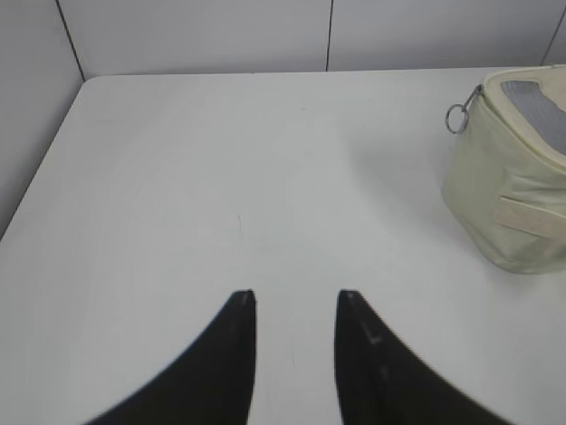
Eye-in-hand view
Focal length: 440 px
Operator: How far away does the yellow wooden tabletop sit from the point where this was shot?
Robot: no yellow wooden tabletop visible
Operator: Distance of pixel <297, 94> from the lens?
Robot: 66.2 cm
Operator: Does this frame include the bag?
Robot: yes
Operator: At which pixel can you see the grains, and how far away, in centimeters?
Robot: not in the image
